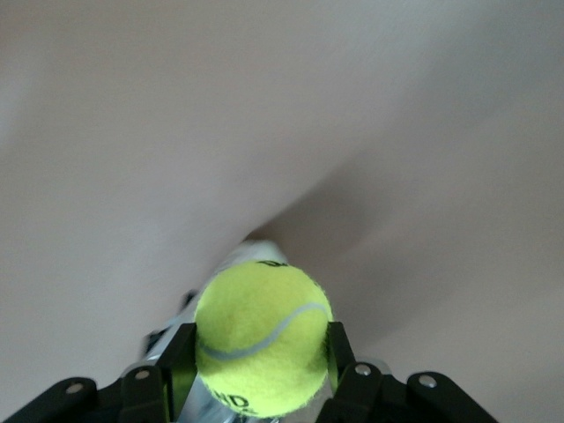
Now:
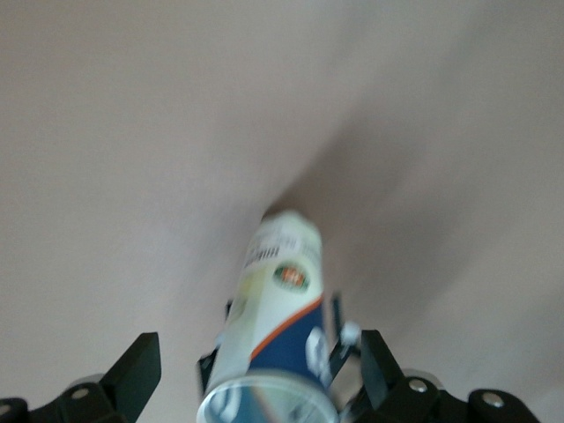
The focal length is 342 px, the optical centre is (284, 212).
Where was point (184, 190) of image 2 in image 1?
[183, 197]
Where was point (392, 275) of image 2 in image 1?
[339, 320]
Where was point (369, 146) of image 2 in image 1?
[347, 206]
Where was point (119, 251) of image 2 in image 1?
[110, 231]
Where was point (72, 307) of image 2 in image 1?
[52, 267]
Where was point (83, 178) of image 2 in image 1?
[100, 161]
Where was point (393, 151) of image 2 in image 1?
[365, 215]
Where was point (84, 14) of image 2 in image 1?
[146, 35]
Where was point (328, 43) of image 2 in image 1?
[334, 115]
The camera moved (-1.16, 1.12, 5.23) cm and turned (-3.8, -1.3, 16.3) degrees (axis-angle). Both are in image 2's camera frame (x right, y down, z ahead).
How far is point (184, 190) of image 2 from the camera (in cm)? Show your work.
Match in image 1: (183, 197)
Lens distortion: small
Without the rotation = (183, 197) rotated by (3.8, 1.3, -16.3) degrees = (188, 202)
Disparity in y = 202 - 190 = 12 px
Pixels from centre = 202 - 212 = -10 px
Depth = (focal length × move down - pixels from centre × move ahead) / disparity = (342 × 1.12 - (-10) × 5.23) / 12 = (383.04 - (-52.3)) / 12 = 435.34 / 12 = 36.3 cm
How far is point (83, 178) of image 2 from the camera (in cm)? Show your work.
Match in image 1: (100, 161)
Lens distortion: small
Without the rotation = (100, 161) rotated by (3.8, 1.3, -16.3) degrees = (99, 191)
Disparity in x = 99 - 83 = 16 px
Pixels from centre = 99 - 284 = -185 px
Depth = (focal length × move right - pixels from centre × move ahead) / disparity = (342 × (-1.16) - (-185) × 5.23) / 16 = (-396.72 - (-967.55)) / 16 = 570.83 / 16 = 35.7 cm
